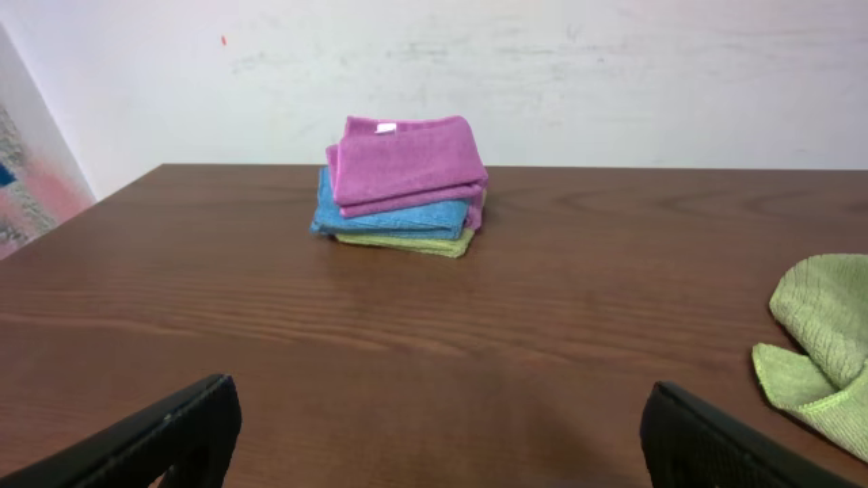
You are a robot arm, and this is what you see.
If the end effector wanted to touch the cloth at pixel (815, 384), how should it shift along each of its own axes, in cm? Go 24.6 centimeters right, 13.3 centimeters down and 14.4 centimeters forward.
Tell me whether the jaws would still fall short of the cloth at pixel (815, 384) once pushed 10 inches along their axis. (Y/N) N
